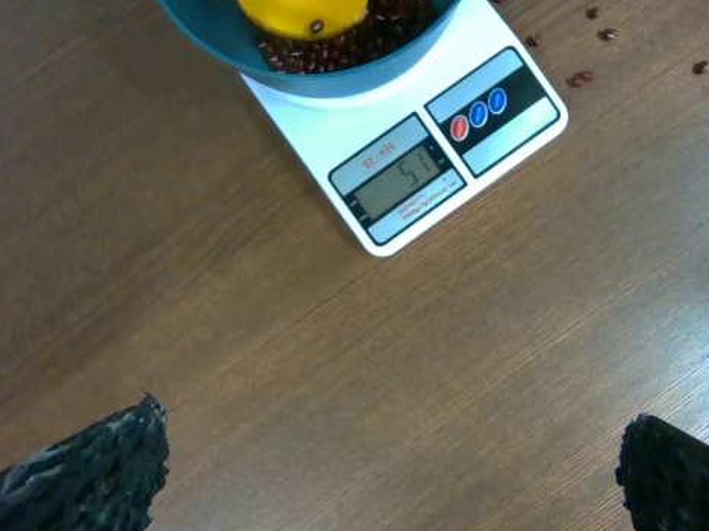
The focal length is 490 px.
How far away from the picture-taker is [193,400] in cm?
32.5

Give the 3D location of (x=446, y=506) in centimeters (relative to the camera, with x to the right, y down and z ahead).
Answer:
(5.7, 14.9, 29.9)

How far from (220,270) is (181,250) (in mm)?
30

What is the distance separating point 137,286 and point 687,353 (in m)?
0.35

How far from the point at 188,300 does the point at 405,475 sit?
0.585 ft

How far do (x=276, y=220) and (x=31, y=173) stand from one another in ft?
0.57

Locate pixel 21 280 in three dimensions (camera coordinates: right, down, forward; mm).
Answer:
(-221, 10, 348)

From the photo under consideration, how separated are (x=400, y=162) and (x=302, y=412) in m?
0.17

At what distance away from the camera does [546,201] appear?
12.08 inches

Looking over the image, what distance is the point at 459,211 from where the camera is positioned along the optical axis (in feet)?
1.03

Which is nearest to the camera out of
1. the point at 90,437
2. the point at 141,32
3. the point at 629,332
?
the point at 90,437

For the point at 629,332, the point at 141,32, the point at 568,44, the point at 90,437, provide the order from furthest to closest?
the point at 141,32, the point at 568,44, the point at 629,332, the point at 90,437

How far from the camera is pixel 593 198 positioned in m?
0.30

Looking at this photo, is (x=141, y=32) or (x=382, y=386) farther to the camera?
(x=141, y=32)

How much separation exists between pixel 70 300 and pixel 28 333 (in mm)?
35

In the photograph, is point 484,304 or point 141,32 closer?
point 484,304

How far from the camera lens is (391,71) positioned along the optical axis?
25.0 cm

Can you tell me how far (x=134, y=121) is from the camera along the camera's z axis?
349mm

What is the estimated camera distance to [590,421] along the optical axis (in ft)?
0.96

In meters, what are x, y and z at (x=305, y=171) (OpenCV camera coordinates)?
(-0.032, -0.062, 0.329)

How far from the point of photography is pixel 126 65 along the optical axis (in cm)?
35.4

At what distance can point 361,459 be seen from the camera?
308 mm
